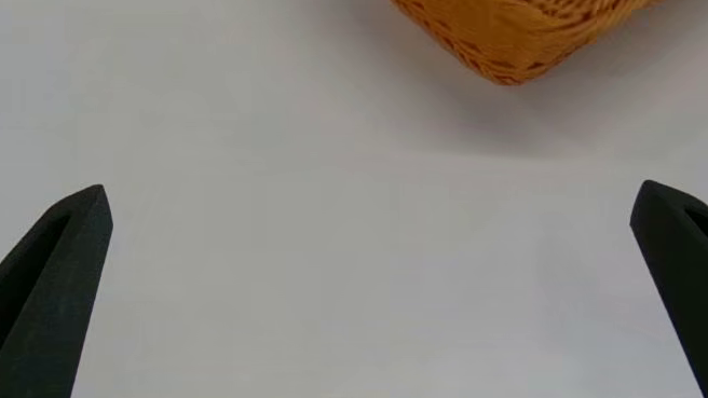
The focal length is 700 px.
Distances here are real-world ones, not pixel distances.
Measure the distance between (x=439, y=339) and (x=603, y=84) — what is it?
0.214m

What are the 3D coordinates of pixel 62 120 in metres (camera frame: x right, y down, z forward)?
(-0.172, -0.046, 0.406)

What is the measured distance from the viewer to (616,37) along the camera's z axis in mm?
482

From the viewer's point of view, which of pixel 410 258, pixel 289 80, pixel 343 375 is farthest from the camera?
pixel 289 80

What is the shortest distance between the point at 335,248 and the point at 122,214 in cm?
11.8

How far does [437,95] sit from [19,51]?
0.263 metres

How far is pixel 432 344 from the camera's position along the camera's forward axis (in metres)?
0.351

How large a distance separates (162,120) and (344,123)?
10.9 centimetres

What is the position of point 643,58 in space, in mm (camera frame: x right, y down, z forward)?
(192, -93, 474)

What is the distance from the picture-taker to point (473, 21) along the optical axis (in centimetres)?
40.4

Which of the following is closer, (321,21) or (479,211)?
(479,211)

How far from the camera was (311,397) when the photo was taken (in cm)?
33.1

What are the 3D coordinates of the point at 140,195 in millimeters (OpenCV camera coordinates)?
(-119, -1, 384)

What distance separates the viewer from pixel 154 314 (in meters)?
0.347

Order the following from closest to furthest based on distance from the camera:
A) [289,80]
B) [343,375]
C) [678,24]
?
[343,375]
[289,80]
[678,24]

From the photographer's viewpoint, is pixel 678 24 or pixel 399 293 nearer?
pixel 399 293

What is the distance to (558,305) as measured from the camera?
0.369 meters

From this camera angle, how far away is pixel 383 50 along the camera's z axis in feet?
1.503

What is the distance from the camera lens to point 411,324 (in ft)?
1.168

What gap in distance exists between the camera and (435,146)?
420 millimetres

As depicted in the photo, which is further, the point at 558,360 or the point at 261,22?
the point at 261,22

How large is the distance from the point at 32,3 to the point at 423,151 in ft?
0.898

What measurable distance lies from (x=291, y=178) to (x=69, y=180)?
124 mm
